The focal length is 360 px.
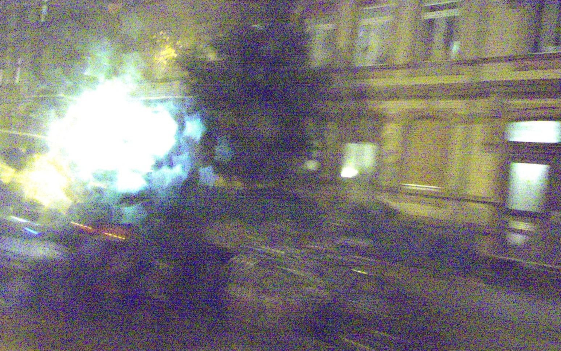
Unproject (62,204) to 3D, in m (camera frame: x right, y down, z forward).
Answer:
(-1.82, 0.23, 2.91)

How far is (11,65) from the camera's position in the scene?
2331cm

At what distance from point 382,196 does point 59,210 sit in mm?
9622

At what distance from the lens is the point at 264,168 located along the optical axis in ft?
30.9

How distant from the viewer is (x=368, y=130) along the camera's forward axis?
11814 millimetres

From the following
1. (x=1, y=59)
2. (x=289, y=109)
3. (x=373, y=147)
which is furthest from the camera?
(x=1, y=59)

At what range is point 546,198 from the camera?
951cm

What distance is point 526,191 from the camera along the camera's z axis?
9.74m

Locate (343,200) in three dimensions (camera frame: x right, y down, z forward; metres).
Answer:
(1.45, 0.56, 8.39)

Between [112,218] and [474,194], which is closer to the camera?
[112,218]

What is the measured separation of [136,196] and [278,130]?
6475 mm

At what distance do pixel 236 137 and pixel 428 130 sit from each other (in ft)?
19.1

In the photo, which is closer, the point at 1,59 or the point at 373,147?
the point at 373,147

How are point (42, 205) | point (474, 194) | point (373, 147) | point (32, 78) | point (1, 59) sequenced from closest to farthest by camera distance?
point (42, 205), point (474, 194), point (373, 147), point (32, 78), point (1, 59)

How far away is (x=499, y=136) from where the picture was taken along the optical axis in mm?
9859

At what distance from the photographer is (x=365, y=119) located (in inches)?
469

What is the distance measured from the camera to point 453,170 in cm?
1034

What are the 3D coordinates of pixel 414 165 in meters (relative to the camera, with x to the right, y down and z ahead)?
(4.00, -0.28, 11.03)

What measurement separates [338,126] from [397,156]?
2.14m

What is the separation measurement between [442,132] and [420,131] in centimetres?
58

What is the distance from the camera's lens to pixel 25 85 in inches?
869

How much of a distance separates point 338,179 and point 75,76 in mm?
16501

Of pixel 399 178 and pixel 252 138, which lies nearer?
pixel 252 138
